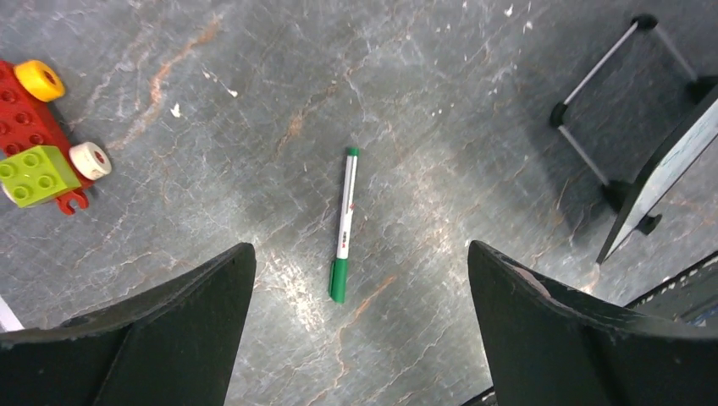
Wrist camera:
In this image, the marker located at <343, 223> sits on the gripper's left.
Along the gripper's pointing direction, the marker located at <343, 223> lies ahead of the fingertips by 11.5 centimeters.
